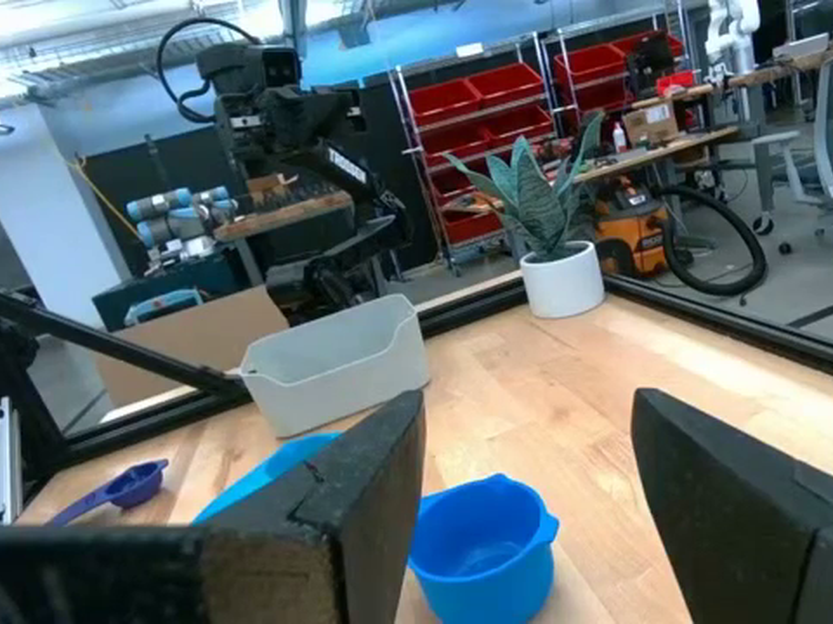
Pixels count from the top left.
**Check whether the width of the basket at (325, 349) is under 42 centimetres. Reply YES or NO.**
YES

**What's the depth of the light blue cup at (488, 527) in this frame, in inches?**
That's 13.4 inches.

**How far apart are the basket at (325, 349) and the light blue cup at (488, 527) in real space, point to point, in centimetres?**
approx 39.3 centimetres

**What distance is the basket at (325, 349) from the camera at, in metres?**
Its depth is about 0.675 metres.

